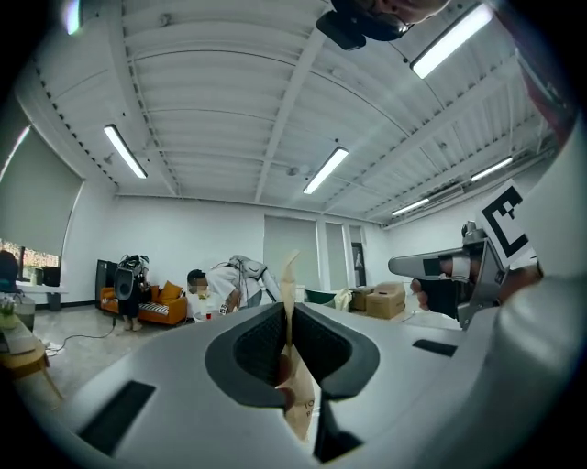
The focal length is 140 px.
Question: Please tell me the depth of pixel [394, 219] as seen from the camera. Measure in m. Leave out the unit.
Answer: 4.50

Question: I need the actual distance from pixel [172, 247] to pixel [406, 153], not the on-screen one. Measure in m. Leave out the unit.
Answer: 4.68

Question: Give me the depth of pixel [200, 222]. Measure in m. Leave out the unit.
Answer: 2.76

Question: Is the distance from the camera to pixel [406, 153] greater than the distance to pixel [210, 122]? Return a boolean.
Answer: True

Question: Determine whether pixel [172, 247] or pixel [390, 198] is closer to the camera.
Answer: pixel [172, 247]

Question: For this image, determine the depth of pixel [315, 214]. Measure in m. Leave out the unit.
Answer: 3.94

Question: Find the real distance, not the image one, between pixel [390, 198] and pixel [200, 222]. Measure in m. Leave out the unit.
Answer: 4.69

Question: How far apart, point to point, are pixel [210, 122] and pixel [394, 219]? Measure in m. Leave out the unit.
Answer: 5.98

